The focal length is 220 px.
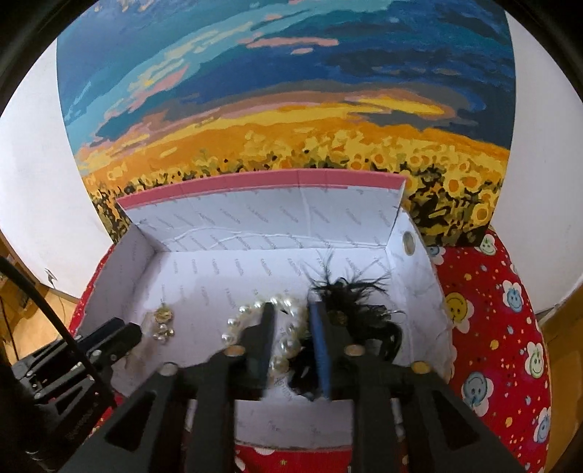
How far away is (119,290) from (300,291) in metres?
0.195

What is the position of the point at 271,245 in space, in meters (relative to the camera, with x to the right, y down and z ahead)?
(-0.021, -0.006, 0.220)

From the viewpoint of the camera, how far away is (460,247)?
194mm

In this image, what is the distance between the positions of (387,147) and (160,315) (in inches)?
9.47

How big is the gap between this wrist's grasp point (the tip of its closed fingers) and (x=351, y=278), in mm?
77

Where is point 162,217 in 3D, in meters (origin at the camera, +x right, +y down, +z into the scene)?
(-0.133, -0.036, 0.199)

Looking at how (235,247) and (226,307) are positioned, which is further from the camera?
(235,247)

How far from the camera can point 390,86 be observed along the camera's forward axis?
115 mm

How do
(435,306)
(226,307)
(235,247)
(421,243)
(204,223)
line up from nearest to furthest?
1. (435,306)
2. (421,243)
3. (226,307)
4. (204,223)
5. (235,247)

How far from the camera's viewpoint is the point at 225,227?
0.680 ft

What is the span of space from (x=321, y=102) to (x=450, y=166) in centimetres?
11.9

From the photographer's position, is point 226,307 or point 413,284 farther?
point 226,307

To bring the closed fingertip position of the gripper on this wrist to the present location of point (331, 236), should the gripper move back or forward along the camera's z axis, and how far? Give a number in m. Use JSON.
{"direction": "forward", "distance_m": 0.070}

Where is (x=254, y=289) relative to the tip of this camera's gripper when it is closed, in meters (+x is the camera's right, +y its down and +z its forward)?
(-0.035, -0.004, 0.064)

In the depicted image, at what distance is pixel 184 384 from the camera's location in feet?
0.202

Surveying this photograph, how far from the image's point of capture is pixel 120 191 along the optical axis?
0.649 feet

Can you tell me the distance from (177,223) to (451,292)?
272mm

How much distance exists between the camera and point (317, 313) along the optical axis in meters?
0.105

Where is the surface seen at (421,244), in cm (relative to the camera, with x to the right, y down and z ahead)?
(8.8, -0.6, 13.5)

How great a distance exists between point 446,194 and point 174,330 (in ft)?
0.895

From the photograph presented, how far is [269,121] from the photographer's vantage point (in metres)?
0.146

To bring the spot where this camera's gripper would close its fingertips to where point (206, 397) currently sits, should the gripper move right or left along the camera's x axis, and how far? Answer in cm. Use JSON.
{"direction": "left", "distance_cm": 2.6}

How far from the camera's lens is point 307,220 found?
0.616 ft

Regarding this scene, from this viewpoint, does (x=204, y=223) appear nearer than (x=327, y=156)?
No

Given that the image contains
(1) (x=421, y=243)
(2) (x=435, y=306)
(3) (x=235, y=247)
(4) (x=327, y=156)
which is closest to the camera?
(2) (x=435, y=306)

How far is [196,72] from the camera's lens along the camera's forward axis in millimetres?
119

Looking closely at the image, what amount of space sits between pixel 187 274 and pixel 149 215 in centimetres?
7.5
